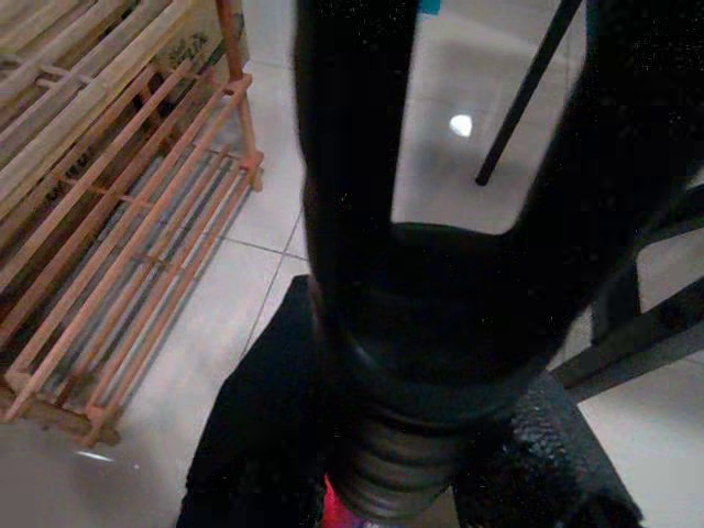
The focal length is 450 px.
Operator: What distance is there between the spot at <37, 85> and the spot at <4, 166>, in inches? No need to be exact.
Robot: 5 in
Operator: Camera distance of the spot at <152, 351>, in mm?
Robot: 739 mm from the camera.
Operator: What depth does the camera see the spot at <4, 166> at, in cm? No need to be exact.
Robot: That's 35 cm.
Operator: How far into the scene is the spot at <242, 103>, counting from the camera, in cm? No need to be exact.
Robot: It's 73 cm away.
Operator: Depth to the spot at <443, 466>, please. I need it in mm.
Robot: Its depth is about 62 mm.
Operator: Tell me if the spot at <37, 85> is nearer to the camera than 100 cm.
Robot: yes
